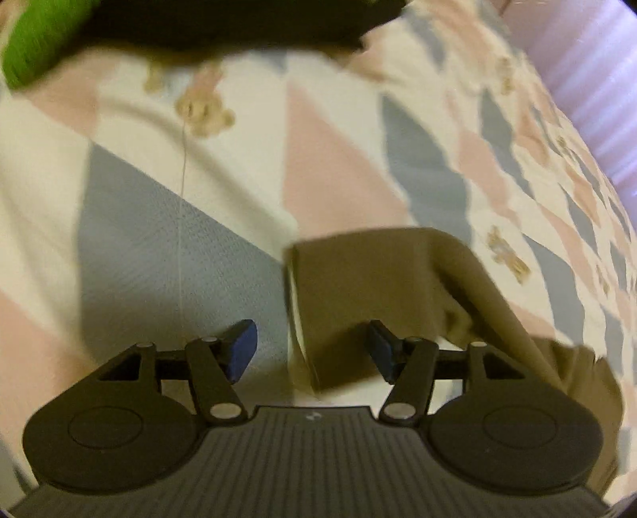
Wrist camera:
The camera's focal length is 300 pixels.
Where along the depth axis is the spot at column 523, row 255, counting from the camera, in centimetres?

28.6 centimetres

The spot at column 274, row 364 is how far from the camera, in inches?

5.7 inches

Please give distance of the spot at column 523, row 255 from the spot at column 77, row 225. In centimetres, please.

40.1 centimetres

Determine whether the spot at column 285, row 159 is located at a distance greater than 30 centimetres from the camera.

nope

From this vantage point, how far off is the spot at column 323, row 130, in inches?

7.6 inches

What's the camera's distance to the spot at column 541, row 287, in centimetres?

28.0 centimetres

